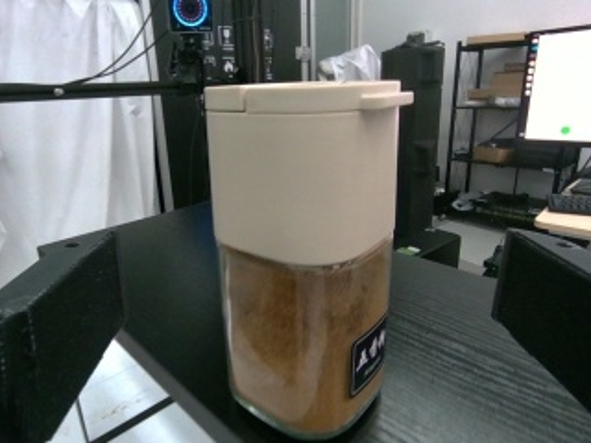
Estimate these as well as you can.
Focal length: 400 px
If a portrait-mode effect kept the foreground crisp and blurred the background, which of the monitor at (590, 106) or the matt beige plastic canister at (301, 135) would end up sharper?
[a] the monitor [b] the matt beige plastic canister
b
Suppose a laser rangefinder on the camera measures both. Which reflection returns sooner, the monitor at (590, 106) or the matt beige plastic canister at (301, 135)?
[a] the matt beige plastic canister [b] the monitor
a
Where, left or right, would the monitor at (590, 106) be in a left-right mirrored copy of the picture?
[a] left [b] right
a
